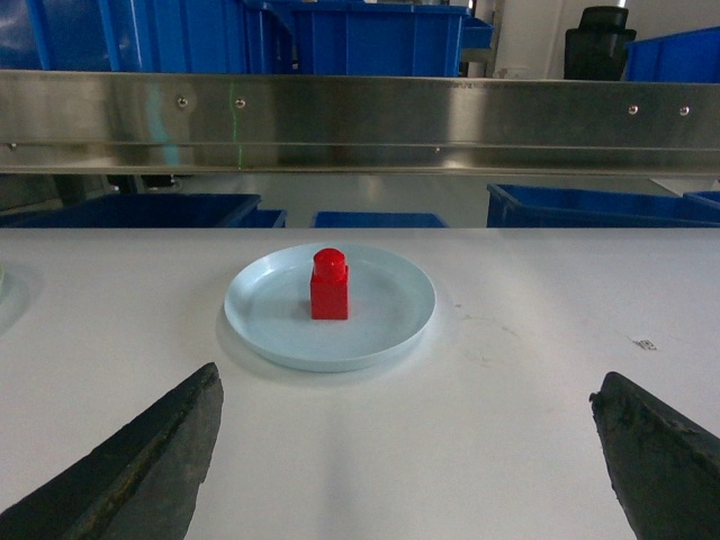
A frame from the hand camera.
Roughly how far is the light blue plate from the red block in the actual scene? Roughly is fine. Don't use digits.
six centimetres
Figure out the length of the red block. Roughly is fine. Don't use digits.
six centimetres
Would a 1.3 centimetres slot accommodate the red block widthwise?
no
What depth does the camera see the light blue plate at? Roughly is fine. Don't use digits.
thirty-nine centimetres
